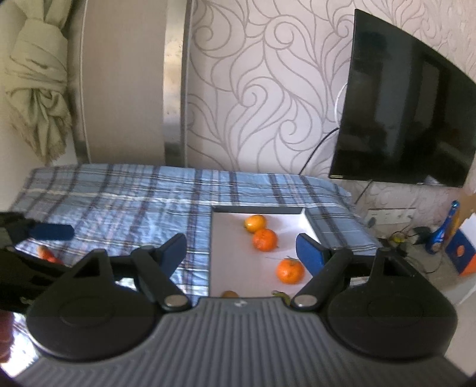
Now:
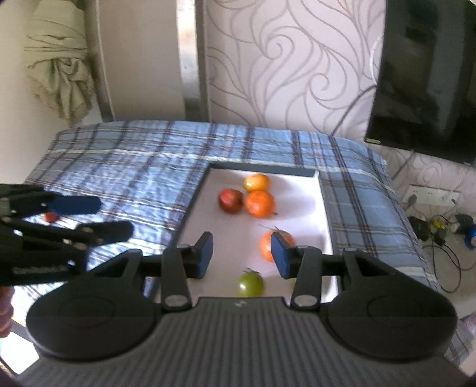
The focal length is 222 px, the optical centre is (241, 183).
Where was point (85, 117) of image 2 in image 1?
[60, 156]
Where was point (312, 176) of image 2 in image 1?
[300, 212]
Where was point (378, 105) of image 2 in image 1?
[340, 144]
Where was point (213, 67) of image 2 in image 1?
[192, 114]
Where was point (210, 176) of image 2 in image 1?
[214, 219]
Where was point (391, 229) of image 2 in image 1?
[367, 246]
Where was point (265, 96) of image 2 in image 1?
[239, 142]
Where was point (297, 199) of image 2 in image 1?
[290, 233]
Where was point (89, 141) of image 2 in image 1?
[70, 183]
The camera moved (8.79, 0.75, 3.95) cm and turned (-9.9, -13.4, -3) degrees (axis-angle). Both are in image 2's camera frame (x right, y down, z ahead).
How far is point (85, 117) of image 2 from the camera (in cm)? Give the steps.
Same point in image 1: (60, 156)
Lens distortion: too large to triangulate
Depth ≈ 58.8 cm
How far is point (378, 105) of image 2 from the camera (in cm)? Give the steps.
Same point in image 1: (340, 144)
Lens distortion: too large to triangulate
Depth ≈ 45.1 cm
